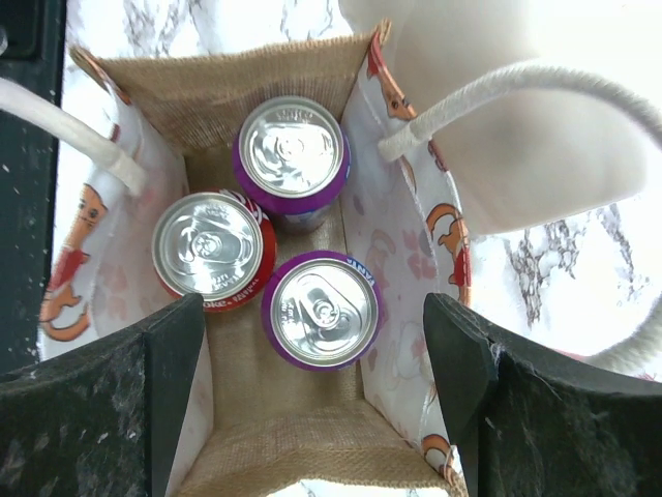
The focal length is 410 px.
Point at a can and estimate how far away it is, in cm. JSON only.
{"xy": [214, 237], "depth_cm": 20.1}
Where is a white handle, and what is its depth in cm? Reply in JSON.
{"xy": [19, 103], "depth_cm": 13.2}
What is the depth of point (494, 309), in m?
0.332
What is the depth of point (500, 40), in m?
0.149
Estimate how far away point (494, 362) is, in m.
0.089
